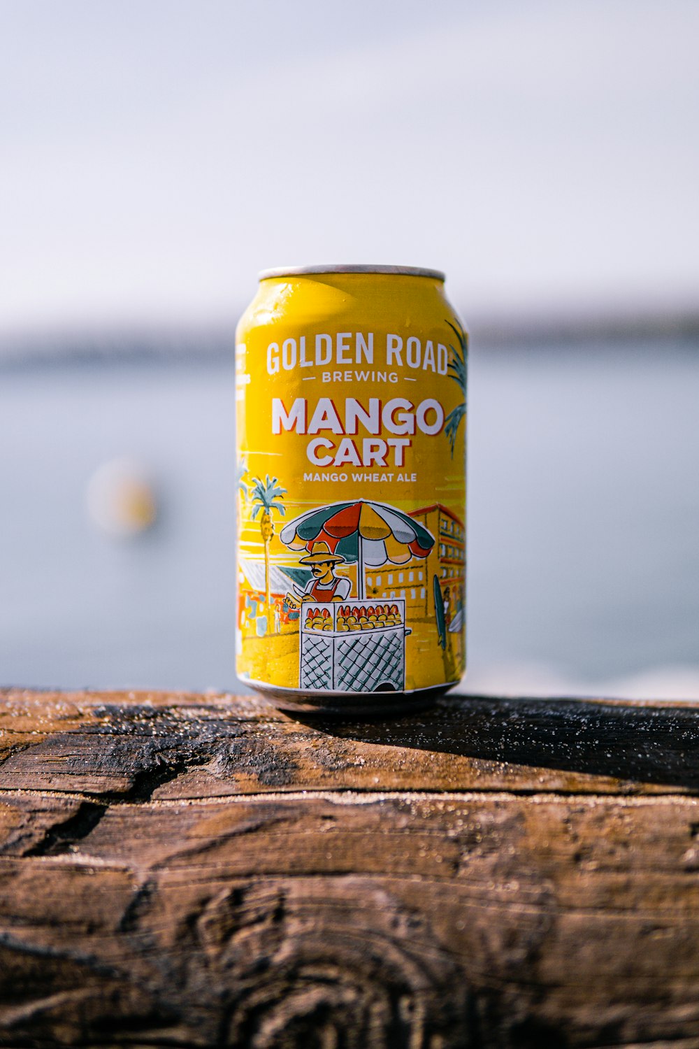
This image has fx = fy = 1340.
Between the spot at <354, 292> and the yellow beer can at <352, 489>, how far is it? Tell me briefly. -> Around 55 millimeters.
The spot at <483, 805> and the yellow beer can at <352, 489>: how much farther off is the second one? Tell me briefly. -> It's 53 millimeters deeper.
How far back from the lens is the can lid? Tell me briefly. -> I'd estimate 376 millimeters.
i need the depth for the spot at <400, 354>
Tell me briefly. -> That's 372 millimeters.
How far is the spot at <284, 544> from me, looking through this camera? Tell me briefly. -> Roughly 373 millimeters.
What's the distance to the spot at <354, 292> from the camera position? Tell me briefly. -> Maybe 374 millimeters.
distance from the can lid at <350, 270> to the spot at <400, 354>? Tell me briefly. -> Around 28 millimeters.
